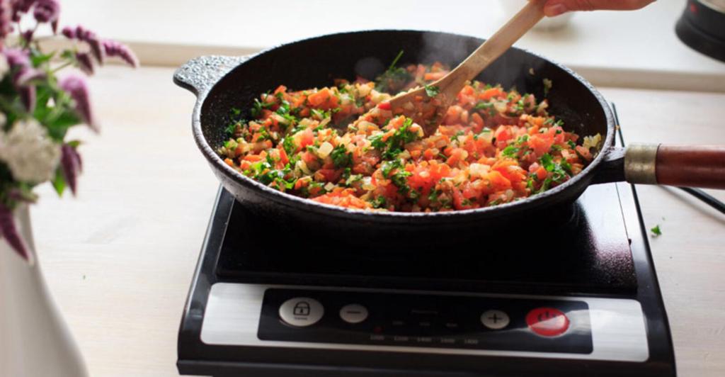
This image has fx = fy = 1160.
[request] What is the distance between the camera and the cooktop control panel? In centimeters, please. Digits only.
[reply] 70.0
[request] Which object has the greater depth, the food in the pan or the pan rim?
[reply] food in the pan
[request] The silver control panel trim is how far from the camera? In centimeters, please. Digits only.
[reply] 71.0
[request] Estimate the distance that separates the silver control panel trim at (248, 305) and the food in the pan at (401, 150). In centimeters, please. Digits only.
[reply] 17.1
